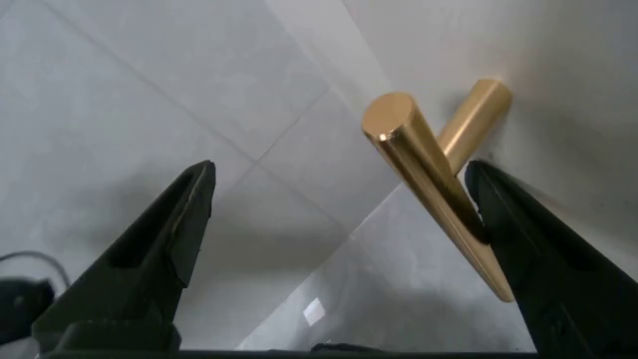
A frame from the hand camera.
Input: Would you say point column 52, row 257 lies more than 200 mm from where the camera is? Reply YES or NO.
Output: YES
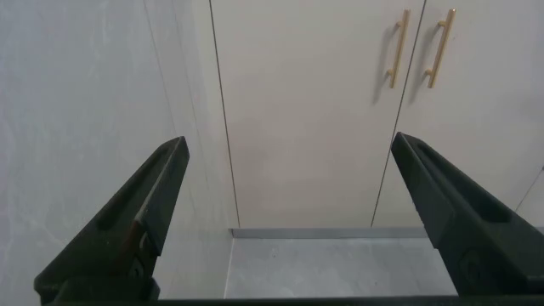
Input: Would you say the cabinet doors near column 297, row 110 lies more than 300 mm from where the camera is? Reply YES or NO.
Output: YES
